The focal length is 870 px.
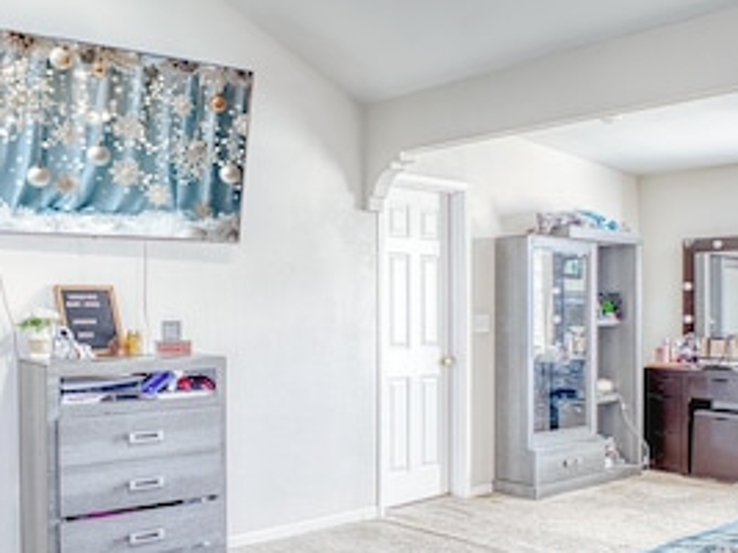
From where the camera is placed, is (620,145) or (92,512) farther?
(620,145)

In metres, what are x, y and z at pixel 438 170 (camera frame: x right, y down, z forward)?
(0.41, -0.64, 5.42)

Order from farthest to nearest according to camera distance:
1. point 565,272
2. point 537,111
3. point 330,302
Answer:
point 565,272 > point 330,302 > point 537,111

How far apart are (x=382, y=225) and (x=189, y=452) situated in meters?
1.98

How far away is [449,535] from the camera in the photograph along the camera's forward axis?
15.1 ft

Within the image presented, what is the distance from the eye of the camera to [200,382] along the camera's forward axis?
12.4ft

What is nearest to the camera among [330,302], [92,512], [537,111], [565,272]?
[92,512]

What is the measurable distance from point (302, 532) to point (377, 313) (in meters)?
1.29

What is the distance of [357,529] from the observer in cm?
467

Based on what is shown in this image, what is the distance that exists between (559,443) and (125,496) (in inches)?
127

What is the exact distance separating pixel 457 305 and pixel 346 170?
1.22 m

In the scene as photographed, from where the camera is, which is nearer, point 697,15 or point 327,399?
point 697,15

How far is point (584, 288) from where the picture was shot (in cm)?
618

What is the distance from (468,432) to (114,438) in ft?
8.87

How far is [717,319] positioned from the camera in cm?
672

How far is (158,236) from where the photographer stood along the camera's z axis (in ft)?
13.0

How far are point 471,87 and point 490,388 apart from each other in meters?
2.16

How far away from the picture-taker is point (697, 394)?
6.36 m

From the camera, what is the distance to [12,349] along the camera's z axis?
362 centimetres

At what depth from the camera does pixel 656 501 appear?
18.1 ft

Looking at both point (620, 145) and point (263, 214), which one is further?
point (620, 145)

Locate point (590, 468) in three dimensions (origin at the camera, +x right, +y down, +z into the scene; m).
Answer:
(1.51, 1.33, 5.98)

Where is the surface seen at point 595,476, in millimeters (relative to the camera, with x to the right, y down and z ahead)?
(1556, 1395, 6014)
